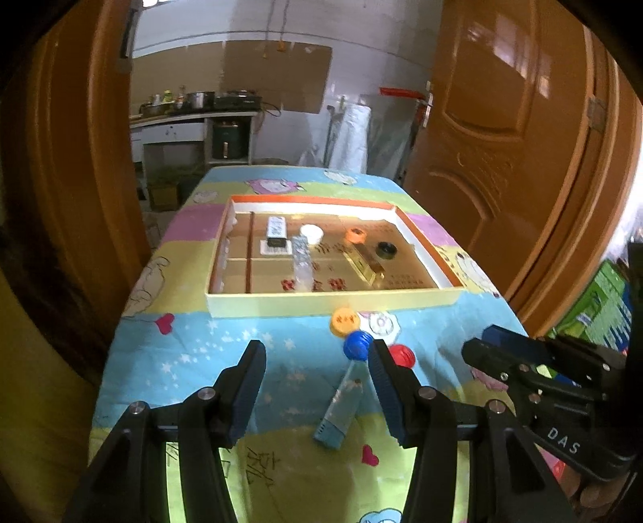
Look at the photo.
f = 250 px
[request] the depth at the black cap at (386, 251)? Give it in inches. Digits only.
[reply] 13.3
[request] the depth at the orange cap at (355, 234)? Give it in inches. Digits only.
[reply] 13.8
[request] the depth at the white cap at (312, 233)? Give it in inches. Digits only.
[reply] 13.1
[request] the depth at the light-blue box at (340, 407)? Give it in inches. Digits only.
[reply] 6.8
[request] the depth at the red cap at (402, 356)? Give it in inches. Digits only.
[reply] 8.5
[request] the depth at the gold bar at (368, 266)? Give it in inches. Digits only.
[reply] 11.7
